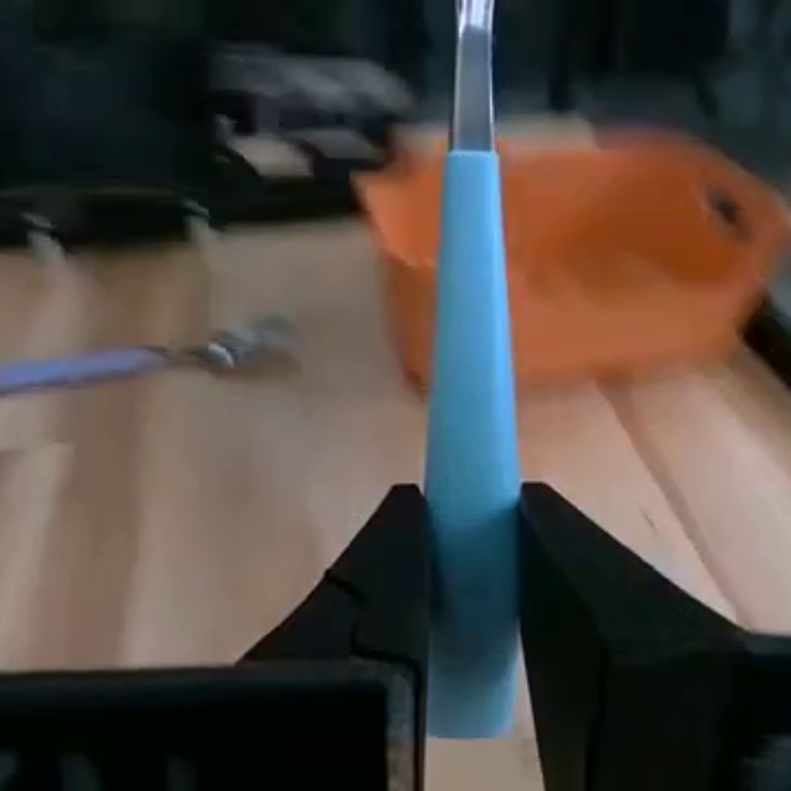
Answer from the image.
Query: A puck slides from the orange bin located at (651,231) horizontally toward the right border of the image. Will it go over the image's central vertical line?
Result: no
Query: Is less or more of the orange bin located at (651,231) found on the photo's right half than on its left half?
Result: more
